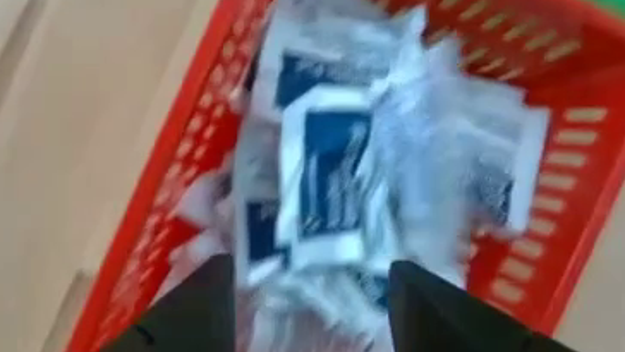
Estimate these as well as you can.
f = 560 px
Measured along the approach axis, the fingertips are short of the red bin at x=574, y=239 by 4 cm.
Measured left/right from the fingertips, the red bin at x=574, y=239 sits 7 cm to the right.
